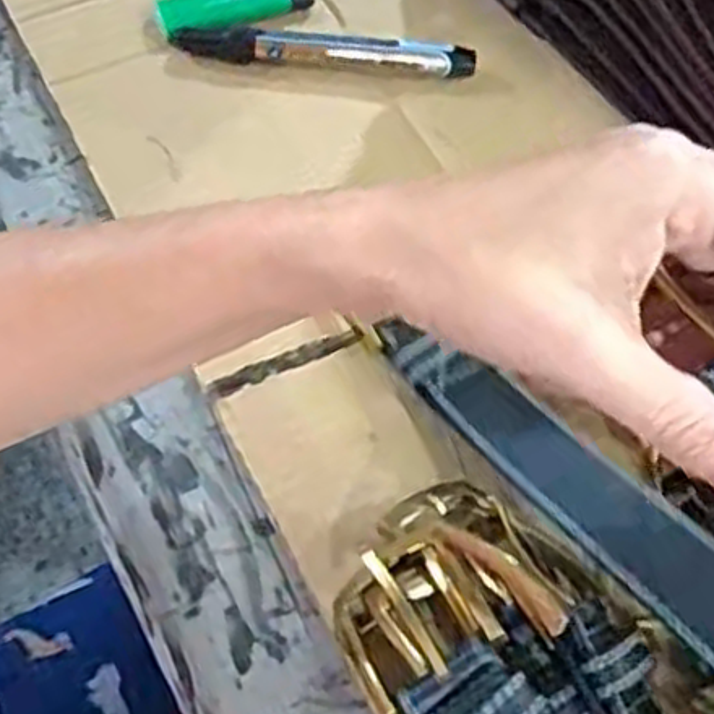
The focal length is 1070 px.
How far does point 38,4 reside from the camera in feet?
1.719

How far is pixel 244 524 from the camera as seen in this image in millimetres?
410

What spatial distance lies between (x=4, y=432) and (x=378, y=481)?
14.8 centimetres

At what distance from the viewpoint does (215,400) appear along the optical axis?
428 millimetres

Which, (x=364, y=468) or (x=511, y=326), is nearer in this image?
(x=511, y=326)

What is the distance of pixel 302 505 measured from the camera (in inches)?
16.09

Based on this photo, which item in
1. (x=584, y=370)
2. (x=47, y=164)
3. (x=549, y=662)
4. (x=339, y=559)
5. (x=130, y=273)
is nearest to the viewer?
(x=584, y=370)

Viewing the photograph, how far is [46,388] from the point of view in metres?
0.321

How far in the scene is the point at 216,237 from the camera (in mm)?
296

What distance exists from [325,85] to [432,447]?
0.627 feet

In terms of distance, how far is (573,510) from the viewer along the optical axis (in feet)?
1.257

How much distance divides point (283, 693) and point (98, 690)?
0.153 meters

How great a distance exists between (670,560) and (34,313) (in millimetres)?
221

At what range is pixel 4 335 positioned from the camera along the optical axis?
315mm

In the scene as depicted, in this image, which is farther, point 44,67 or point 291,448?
point 44,67

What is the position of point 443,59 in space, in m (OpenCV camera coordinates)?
(0.042, -0.146, 0.513)

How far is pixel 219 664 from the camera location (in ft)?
1.263

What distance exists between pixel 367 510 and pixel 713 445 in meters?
0.170

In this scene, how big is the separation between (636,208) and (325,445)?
188mm

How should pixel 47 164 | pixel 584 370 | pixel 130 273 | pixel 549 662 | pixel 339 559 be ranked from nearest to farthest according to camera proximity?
1. pixel 584 370
2. pixel 130 273
3. pixel 549 662
4. pixel 339 559
5. pixel 47 164

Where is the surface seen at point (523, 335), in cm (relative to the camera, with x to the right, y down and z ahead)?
(4.2, -0.6, 27.3)

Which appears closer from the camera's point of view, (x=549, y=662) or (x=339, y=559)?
(x=549, y=662)

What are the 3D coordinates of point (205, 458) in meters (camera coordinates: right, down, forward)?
(-0.060, 0.039, 0.420)
